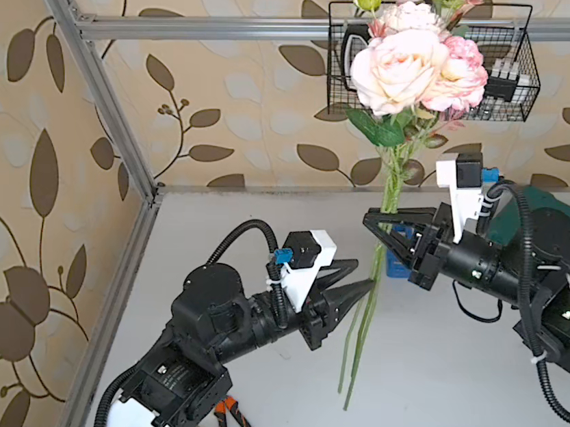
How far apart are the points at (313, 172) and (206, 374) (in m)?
0.78
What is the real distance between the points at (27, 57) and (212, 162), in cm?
43.9
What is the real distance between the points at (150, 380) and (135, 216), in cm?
84.0
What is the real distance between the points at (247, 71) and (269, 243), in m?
0.62
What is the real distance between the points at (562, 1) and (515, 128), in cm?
28.9
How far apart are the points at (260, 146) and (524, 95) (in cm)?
59.2
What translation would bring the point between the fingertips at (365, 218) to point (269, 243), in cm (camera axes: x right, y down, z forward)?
-10.2, 2.9, -6.0
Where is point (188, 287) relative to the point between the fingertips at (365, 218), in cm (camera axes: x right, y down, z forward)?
-17.4, 7.2, -9.7
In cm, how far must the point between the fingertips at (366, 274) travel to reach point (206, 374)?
22.2
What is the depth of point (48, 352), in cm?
88.6
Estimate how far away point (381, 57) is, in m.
0.43
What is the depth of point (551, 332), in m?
0.51
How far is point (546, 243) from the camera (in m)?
0.48
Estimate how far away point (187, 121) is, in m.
1.12
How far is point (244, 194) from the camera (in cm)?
122.8
